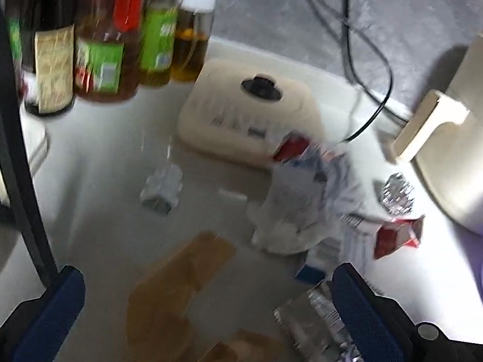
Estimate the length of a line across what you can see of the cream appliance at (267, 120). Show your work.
True size ≈ 16.8 cm
Opposite edges: (187, 98), (324, 137)
Apparent size = √((324 - 187)² + (137 - 98)²) = 142 px
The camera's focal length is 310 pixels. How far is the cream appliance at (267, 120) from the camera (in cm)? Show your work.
Distance from the camera = focal length · true size / apparent size = 310 · 16.8 / 142 = 36.7 cm
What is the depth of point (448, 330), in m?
0.21
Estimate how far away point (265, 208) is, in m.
0.27
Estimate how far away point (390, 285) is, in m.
0.25
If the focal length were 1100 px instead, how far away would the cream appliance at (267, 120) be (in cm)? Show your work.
Distance from the camera = focal length · true size / apparent size = 1100 · 16.8 / 142 = 130.1 cm
